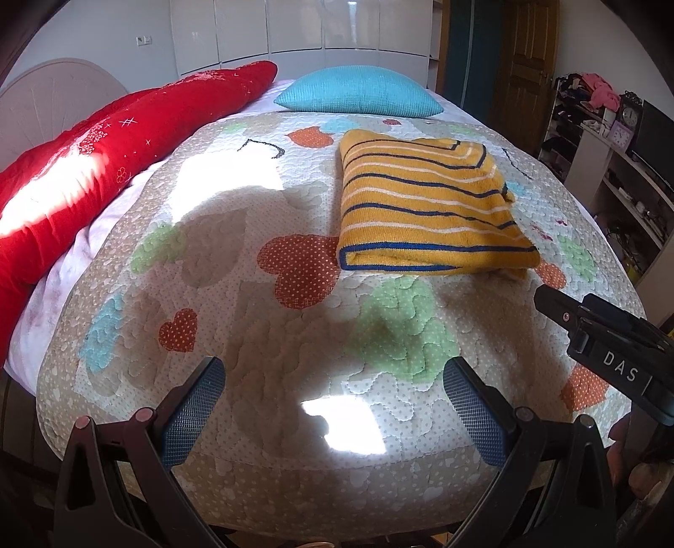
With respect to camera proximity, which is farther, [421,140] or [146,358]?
[421,140]

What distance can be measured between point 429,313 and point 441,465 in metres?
0.125

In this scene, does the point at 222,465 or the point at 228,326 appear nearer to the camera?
the point at 222,465

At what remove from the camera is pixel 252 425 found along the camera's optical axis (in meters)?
0.157

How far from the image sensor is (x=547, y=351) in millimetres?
178

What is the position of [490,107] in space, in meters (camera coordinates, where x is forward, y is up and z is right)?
(2.142, 2.096, 1.862)

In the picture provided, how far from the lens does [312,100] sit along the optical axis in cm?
54.7

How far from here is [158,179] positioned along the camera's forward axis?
1.284 ft

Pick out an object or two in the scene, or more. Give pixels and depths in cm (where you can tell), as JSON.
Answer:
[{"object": "turquoise pillow", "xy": [358, 93], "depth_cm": 53.4}, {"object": "red quilt roll", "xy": [105, 156]}, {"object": "quilted bedspread", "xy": [253, 337], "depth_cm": 19.9}]

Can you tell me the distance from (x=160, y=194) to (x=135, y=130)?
0.224 meters

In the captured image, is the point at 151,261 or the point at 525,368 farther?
the point at 151,261

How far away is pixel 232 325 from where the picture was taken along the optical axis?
0.206 metres

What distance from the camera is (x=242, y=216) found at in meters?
0.300

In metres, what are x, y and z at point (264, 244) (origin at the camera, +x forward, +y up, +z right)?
(0.267, 0.043, -0.072)

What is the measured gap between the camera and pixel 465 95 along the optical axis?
207.9 cm

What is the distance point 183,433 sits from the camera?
68 mm

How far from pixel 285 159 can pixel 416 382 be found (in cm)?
38.8

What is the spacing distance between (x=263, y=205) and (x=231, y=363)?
0.676 feet
